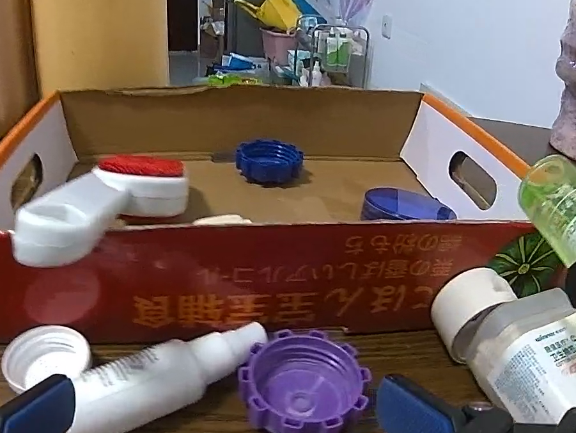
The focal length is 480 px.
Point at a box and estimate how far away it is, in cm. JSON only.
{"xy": [230, 289], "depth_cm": 20.8}
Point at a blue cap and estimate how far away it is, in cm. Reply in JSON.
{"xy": [268, 161], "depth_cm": 38.1}
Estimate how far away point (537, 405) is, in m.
0.158
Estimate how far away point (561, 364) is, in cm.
16.0
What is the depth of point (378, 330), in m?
0.234
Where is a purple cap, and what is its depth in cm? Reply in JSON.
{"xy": [303, 388], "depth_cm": 19.6}
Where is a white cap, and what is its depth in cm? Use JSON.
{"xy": [45, 356], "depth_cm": 20.2}
